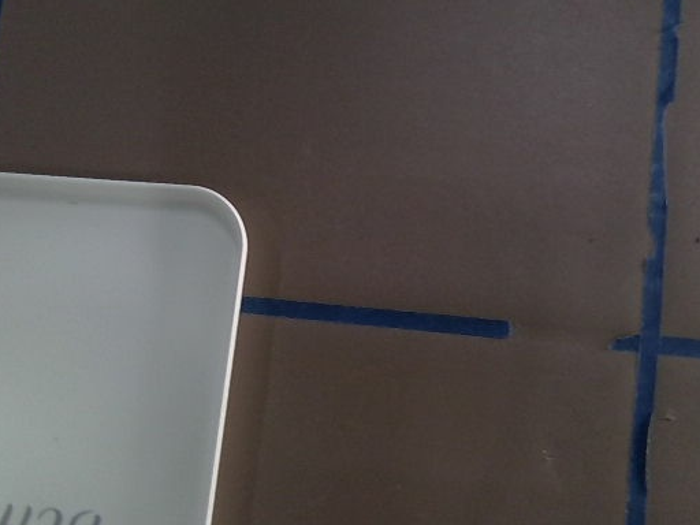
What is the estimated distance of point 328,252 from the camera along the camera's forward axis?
35.5 centimetres

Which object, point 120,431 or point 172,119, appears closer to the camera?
point 120,431

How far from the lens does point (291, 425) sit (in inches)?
13.49

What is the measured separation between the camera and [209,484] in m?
0.340

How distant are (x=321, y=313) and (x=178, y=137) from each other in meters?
0.135

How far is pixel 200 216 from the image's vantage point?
364mm

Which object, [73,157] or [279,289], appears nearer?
[279,289]

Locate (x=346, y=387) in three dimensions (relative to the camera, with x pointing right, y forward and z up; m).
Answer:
(-0.002, 0.343, -0.068)

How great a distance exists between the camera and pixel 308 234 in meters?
0.358

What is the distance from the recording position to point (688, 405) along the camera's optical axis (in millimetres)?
324

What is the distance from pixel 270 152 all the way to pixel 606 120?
0.622ft

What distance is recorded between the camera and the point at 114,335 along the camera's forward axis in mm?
358

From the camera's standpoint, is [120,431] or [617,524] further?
[120,431]

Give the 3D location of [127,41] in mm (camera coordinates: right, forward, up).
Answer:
(-134, 388, 133)

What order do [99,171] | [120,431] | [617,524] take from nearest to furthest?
[617,524], [120,431], [99,171]

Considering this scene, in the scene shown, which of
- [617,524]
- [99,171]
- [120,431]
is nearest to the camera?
[617,524]

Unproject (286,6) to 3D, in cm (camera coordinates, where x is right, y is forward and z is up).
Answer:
(-3.8, 38.1, 15.2)

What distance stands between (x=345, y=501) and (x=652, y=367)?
178 millimetres

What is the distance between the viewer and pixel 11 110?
388 millimetres

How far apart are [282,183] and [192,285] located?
77 mm

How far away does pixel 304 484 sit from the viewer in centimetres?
33.7

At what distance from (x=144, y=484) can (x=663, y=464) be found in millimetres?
276

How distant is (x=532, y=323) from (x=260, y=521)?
0.181m
